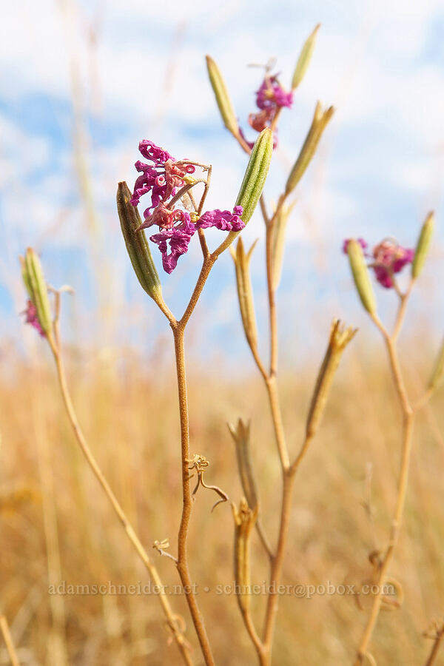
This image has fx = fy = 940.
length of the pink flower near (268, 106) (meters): 0.019
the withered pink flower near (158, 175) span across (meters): 0.012
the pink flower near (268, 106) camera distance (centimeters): 23.6
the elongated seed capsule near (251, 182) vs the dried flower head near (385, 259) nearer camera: elongated seed capsule
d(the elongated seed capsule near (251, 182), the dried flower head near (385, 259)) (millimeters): 105
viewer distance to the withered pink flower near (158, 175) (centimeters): 16.8
